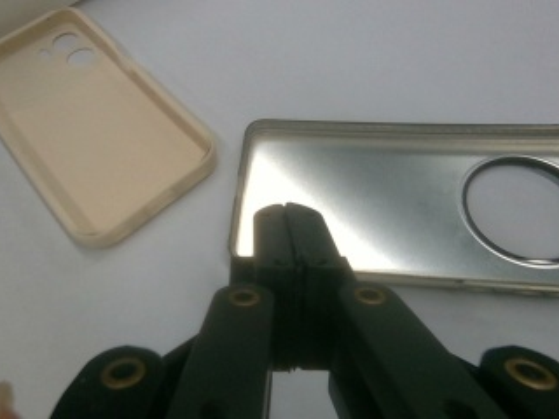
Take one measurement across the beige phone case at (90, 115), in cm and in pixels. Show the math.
True size ≈ 8.6 cm
Opposite edges: (21, 166), (146, 74)
Apparent size = √((146 − 21)² + (166 − 74)²) = 155 px
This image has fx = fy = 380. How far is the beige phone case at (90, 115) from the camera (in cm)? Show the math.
Depth = focal length × true size ÷ apparent size = 380 × 8.6 ÷ 155 = 21.1 cm
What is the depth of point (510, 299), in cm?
15.2
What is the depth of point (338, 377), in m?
0.070
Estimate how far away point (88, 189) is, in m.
0.193
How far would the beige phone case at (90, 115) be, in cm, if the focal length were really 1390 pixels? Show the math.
Depth = focal length × true size ÷ apparent size = 1390 × 8.6 ÷ 155 = 77.1 cm
